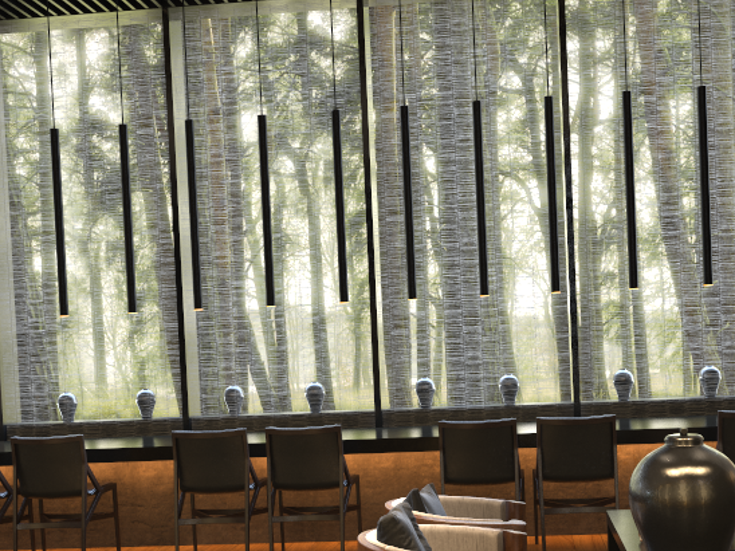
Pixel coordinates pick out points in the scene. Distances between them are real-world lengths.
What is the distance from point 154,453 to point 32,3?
12.3 ft

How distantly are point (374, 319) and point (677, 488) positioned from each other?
5989 millimetres

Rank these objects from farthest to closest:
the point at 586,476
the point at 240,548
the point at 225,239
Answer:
the point at 225,239 > the point at 240,548 > the point at 586,476

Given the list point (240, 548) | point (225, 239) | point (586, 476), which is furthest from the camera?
point (225, 239)

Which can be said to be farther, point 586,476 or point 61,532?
point 61,532

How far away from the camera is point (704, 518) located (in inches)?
120

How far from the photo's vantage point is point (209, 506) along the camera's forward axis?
7.87 metres

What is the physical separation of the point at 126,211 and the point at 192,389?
1.76 meters

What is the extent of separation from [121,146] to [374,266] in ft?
6.86

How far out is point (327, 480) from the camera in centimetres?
705

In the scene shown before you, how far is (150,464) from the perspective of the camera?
26.0ft

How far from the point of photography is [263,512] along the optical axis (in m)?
7.43

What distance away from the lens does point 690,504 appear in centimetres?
306

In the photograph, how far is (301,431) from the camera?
275 inches

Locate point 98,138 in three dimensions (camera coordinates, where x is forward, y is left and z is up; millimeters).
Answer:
(9426, 2086, 1049)

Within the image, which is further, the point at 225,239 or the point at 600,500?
the point at 225,239

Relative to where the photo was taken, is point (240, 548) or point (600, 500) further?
point (240, 548)

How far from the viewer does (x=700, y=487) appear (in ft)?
10.0

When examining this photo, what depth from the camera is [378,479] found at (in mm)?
7739

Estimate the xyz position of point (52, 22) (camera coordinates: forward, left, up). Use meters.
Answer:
(9.59, 2.46, 1.96)

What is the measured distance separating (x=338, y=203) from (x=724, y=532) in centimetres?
507

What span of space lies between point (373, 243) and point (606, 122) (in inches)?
76.9

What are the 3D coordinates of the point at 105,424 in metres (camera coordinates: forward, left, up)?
(9.31, 2.06, -1.17)
